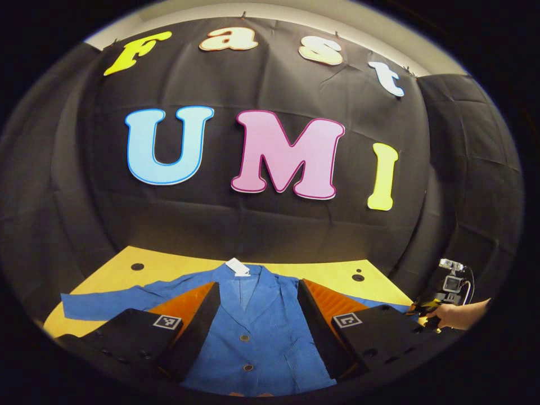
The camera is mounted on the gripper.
**Question:** I'd like the distance from the camera to the surface at <206, 84>.
(a) 5 cm (b) 20 cm (c) 43 cm (d) 10 cm
**Answer:** (c)

**Question:** I'd like the distance from the camera to the surface at <250, 134>.
(a) 205 cm (b) 128 cm (c) 79 cm (d) 49 cm
**Answer:** (d)

**Question:** I'd like the distance from the camera to the surface at <328, 90>.
(a) 104 cm (b) 48 cm
**Answer:** (b)

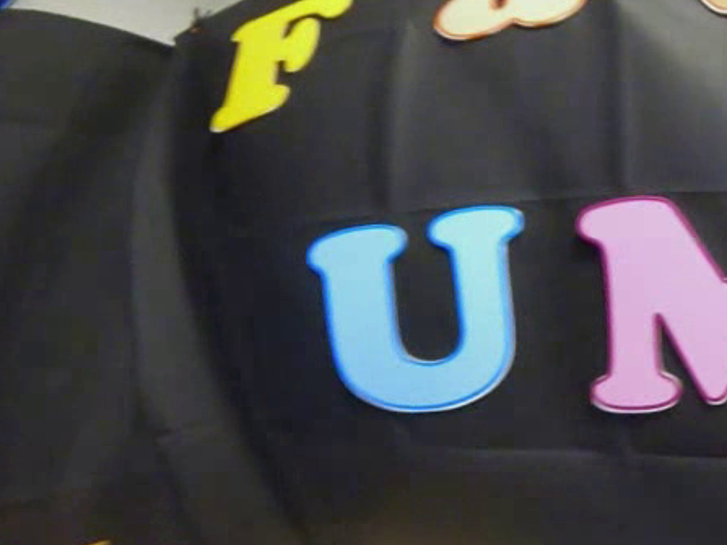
**Question:** I'd like the distance from the camera to the surface at <399, 239>.
(a) 41 cm (b) 76 cm (c) 138 cm
**Answer:** (b)

**Question:** I'd like the distance from the camera to the surface at <552, 5>.
(a) 72 cm (b) 148 cm
**Answer:** (a)

**Question:** I'd like the distance from the camera to the surface at <513, 101>.
(a) 71 cm (b) 318 cm (c) 150 cm
**Answer:** (a)

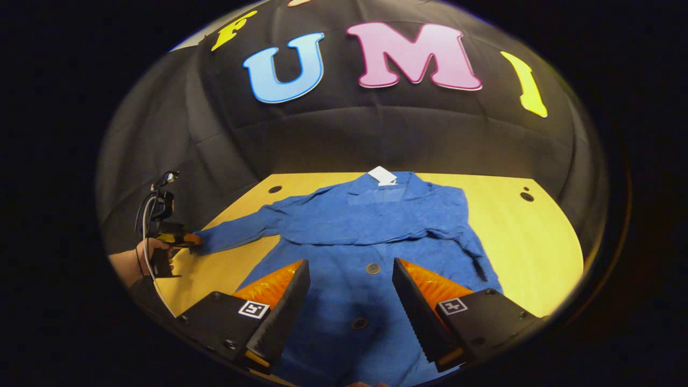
**Question:** I'd like the distance from the camera to the surface at <422, 172>.
(a) 54 cm (b) 28 cm
**Answer:** (a)

**Question:** I'd like the distance from the camera to the surface at <391, 176>.
(a) 83 cm (b) 51 cm
**Answer:** (b)

**Question:** I'd like the distance from the camera to the surface at <358, 292>.
(a) 41 cm (b) 29 cm (c) 21 cm
**Answer:** (c)

